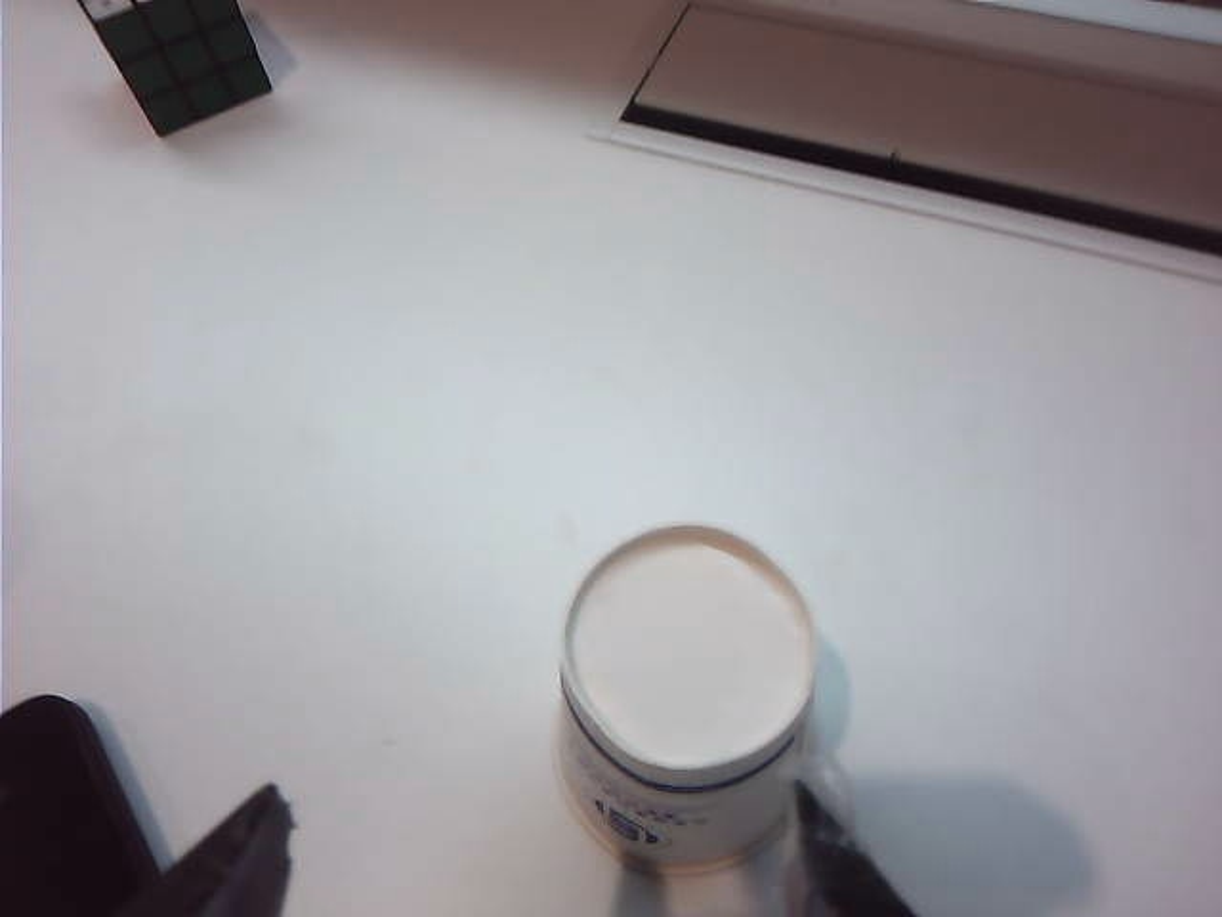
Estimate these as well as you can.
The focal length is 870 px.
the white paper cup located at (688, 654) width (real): 0.05m
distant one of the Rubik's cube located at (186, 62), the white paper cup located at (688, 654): the Rubik's cube
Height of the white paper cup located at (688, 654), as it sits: 0.09m
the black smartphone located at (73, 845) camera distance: 0.24m
